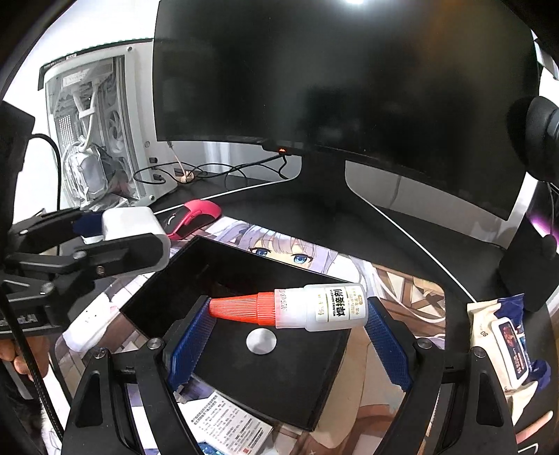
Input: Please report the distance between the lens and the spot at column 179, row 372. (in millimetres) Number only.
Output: 64
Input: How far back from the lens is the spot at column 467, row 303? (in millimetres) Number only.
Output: 209
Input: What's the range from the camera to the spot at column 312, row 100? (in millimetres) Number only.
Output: 202
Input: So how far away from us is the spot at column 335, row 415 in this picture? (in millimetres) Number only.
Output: 137
